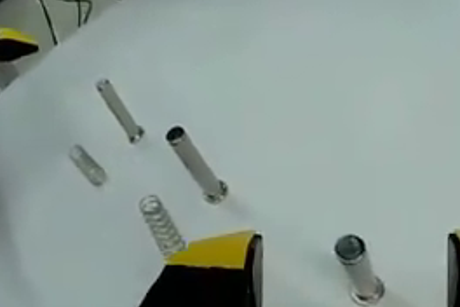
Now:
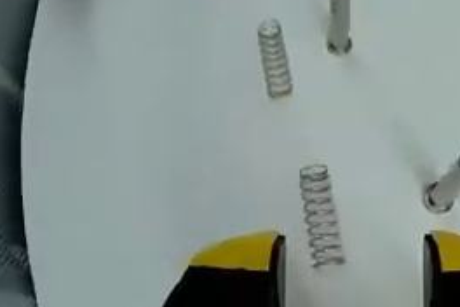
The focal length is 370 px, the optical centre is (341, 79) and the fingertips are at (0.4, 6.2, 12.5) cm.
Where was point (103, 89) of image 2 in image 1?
out of view
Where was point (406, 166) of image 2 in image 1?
[326, 276]
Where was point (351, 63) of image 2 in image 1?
[231, 205]
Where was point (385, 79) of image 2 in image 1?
[265, 206]
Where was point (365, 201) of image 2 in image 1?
out of view
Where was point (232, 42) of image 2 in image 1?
[125, 231]
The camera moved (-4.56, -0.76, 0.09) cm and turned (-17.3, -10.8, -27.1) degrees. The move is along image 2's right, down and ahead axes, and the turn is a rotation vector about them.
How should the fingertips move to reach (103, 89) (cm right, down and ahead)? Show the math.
In image 1: out of view, so can't triangulate
Depth by eye: about 21.6 cm
Right of the camera: about -16.3 cm
Down from the camera: about 0.7 cm
Offset = (right, down, depth) - fingertips = (-16.3, 0.7, 21.6) - (0.4, 6.2, 12.5) = (-16.7, -5.5, 9.1) cm
If I closed now, would that point be between the fingertips? no
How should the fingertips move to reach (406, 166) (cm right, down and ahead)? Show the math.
In image 1: (326, 276)
Lens distortion: too large to triangulate
Depth by eye: about 19.4 cm
Right of the camera: about 3.5 cm
Down from the camera: about 4.7 cm
Offset = (right, down, depth) - fingertips = (3.5, 4.7, 19.4) - (0.4, 6.2, 12.5) = (3.1, -1.5, 6.9) cm
If I closed now, would that point be between the fingertips? no
